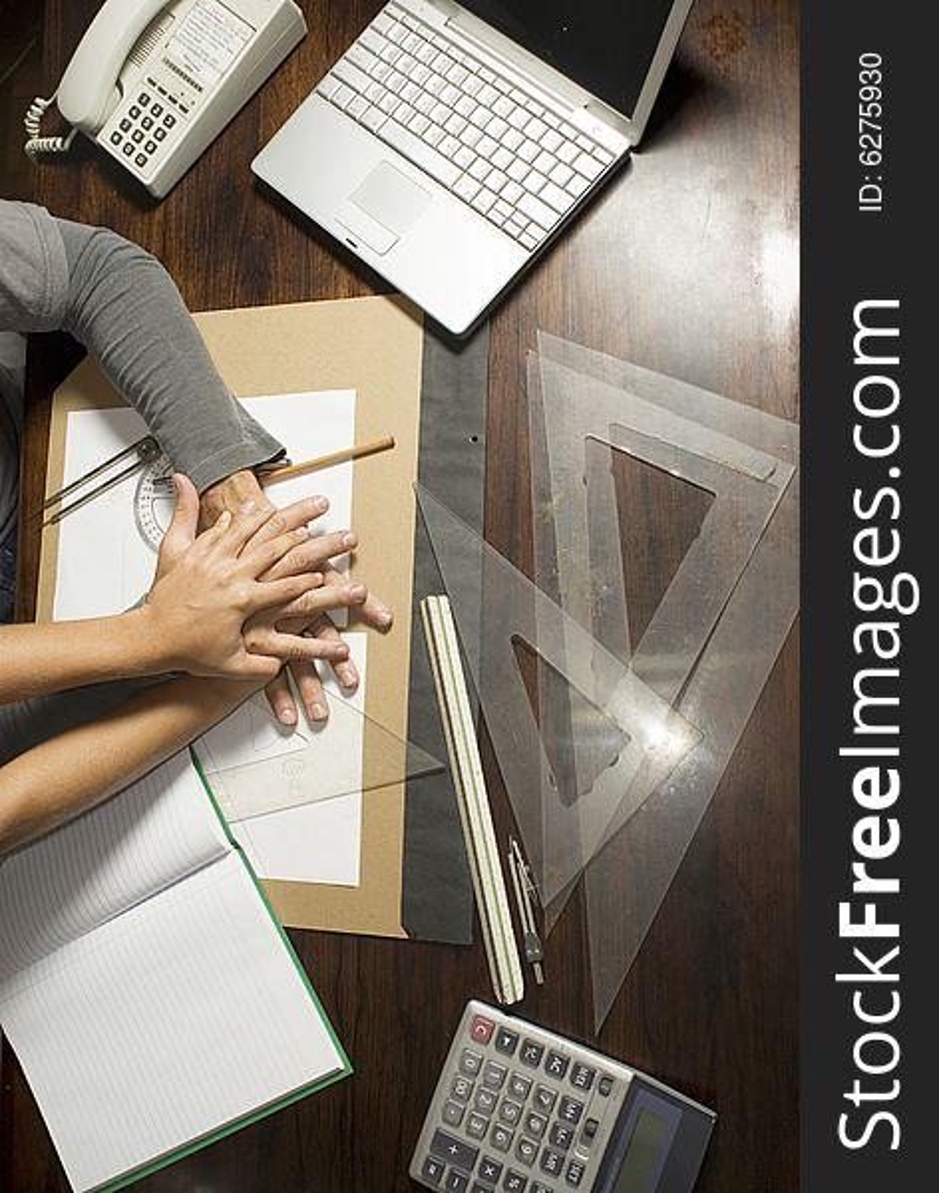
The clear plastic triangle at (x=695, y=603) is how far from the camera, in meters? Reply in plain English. Approximately 1.35 m.
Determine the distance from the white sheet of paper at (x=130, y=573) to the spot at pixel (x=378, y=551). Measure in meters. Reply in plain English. Best guess: 0.19 m.
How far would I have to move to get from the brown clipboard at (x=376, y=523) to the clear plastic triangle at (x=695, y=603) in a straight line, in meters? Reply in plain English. About 0.24 m.
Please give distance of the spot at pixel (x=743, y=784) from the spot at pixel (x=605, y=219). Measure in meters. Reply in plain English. Just about 0.42 m.
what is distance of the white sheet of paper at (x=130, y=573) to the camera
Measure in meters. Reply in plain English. The camera is 1.44 m from the white sheet of paper at (x=130, y=573).
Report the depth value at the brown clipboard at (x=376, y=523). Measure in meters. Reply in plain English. Estimated at 1.40 m.
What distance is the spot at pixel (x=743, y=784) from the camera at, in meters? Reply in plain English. Somewhere near 1.33 m.
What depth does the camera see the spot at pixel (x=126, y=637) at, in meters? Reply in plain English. It's about 1.35 m away.
